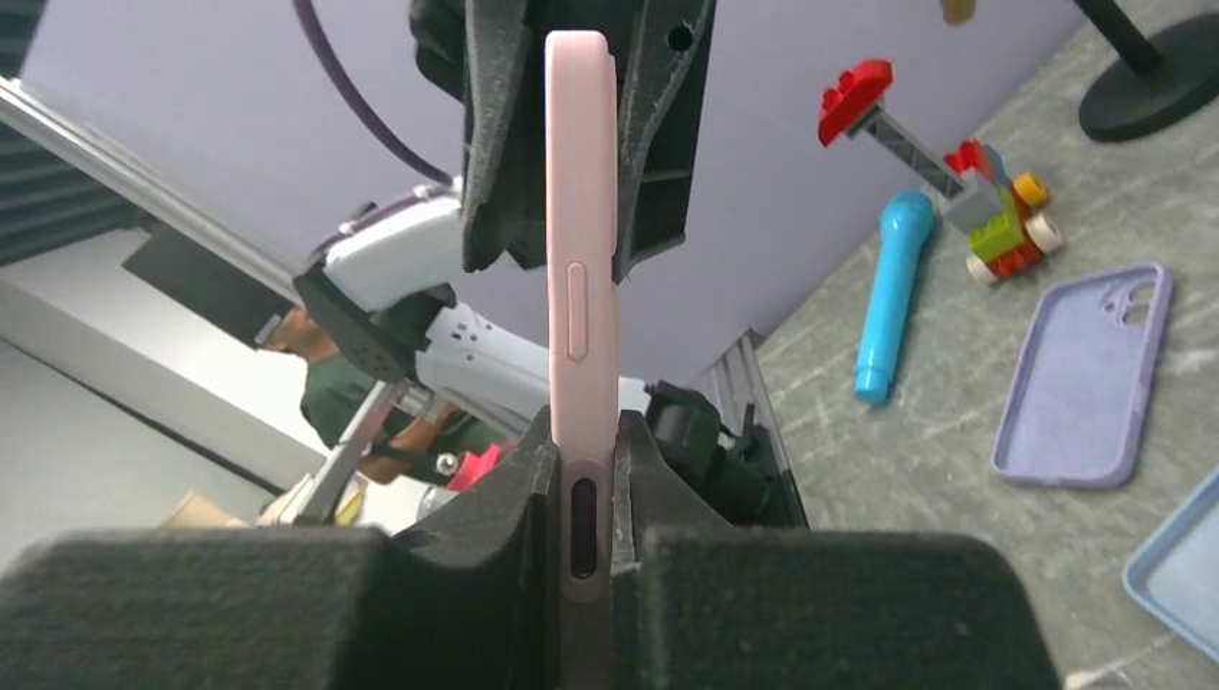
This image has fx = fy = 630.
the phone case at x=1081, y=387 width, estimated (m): 0.080
